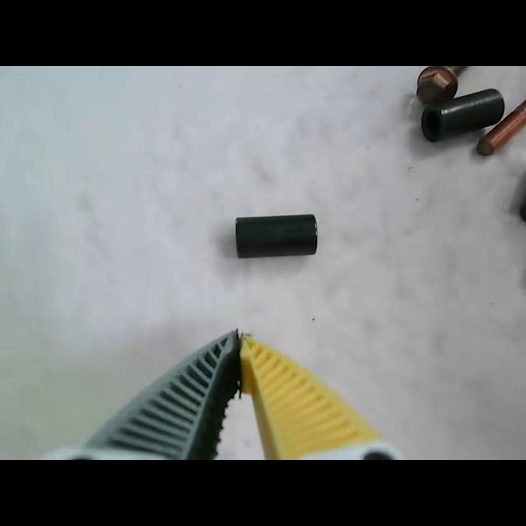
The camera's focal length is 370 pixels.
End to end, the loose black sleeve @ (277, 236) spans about 3 cm.
